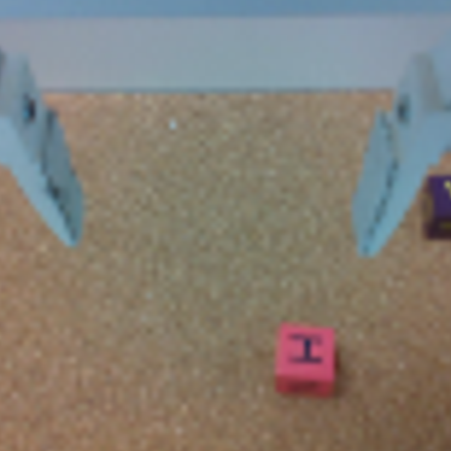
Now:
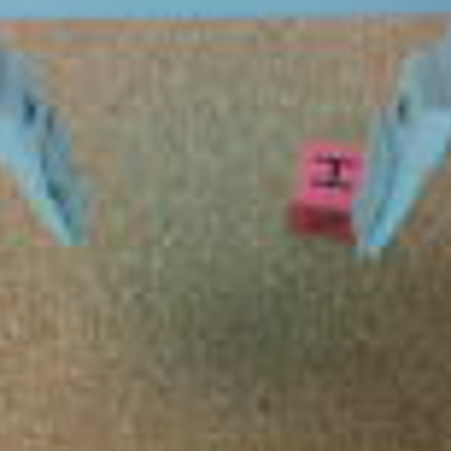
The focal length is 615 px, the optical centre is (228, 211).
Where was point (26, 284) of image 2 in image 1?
out of view
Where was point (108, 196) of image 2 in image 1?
[134, 378]
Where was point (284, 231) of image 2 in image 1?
[274, 394]
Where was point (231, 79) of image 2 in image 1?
[220, 269]
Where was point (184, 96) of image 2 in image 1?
[185, 287]
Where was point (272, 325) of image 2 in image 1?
out of view
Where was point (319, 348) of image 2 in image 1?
out of view
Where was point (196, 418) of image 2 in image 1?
out of view
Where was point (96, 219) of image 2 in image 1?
[126, 399]
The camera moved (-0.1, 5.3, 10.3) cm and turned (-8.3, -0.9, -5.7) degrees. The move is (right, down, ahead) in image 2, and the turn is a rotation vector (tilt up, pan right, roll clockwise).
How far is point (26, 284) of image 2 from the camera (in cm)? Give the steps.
In image 1: out of view, so can't triangulate
Estimated depth ≈ 30.6 cm
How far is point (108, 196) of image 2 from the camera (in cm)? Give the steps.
In image 1: (134, 378)
Lens distortion: small
Without the rotation = (134, 378) rotated by (8.3, 0.9, 5.7) degrees = (135, 276)
Parallax in y = 276 − 196 = 80 px
Pixels from centre = 276 − 211 = 65 px
Depth = (focal length × move down − pixels from centre × move ahead) ÷ parallax = (615 × 5.3 − 65 × 10.3) ÷ 80 = (3259.5 − 669.5) ÷ 80 = 2590 ÷ 80 = 32.4 cm
